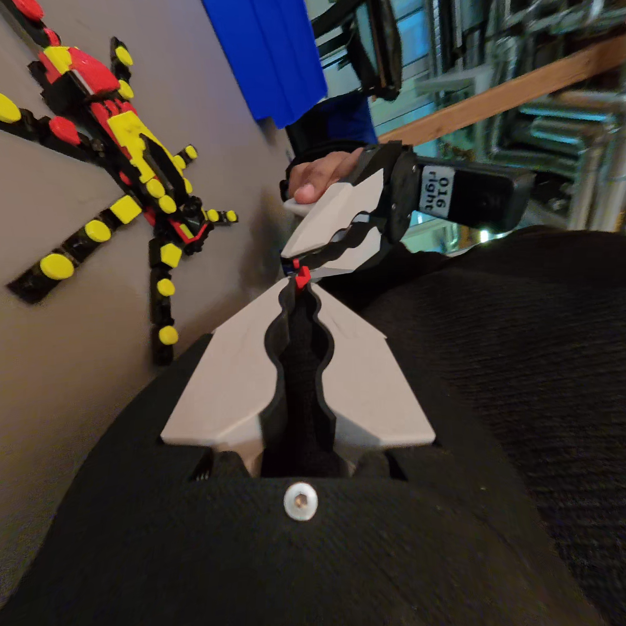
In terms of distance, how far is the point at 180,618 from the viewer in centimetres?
3.9

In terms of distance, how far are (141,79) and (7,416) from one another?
0.628 ft

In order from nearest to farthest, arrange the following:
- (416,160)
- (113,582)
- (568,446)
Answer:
(113,582) < (568,446) < (416,160)

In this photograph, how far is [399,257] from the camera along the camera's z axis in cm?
38.1

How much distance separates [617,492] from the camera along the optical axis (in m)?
0.133

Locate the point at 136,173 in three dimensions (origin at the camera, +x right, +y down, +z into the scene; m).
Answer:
(-0.078, -0.062, 0.121)

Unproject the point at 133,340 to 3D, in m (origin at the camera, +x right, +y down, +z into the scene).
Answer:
(-0.075, 0.011, 0.116)

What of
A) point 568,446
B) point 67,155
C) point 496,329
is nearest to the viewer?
point 67,155

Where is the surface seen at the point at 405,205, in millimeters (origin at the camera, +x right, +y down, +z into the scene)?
(78, -93, 242)

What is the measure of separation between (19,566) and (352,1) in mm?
1751

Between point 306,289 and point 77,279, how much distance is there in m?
0.086

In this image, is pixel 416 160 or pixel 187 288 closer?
pixel 187 288

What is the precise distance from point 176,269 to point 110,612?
0.139 meters

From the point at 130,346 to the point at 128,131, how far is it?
0.297ft

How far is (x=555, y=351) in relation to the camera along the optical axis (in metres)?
0.172

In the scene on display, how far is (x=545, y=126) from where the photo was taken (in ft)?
8.050

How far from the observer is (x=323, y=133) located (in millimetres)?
2262

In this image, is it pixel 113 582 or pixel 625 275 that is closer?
pixel 113 582

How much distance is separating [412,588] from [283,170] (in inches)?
20.22

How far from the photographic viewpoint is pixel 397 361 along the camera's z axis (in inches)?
3.41

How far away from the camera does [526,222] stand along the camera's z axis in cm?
307.7

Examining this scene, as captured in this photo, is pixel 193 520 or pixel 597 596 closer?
pixel 193 520

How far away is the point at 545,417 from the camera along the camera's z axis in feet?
0.466
